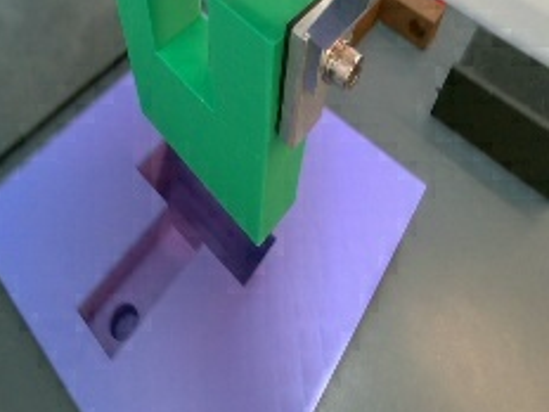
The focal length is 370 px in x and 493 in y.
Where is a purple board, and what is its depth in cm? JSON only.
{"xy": [221, 370], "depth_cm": 20.7}
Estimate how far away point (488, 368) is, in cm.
26.1
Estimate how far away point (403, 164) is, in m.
0.343
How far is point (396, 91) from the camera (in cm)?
38.8
